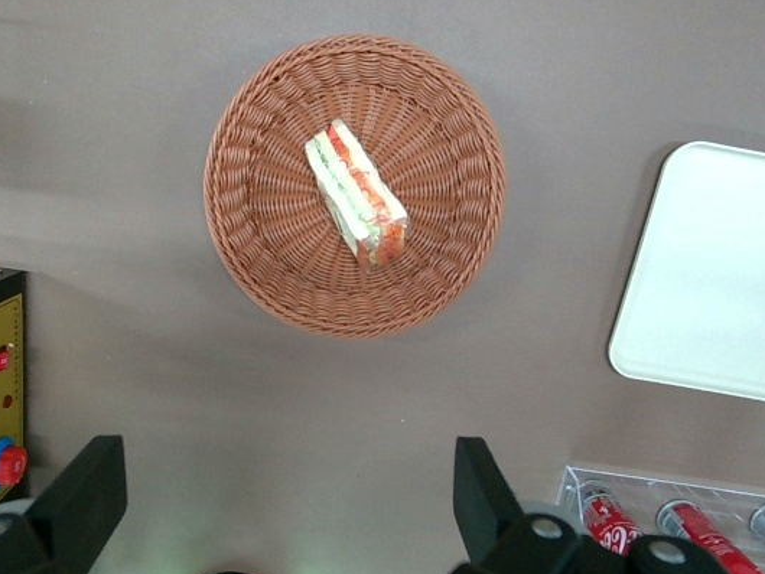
### What direction should the gripper shift laterally to get closer to the sandwich?
right

### To narrow the gripper's gap from the basket near column 260, row 222, is a move to the left or to the right needed?
left

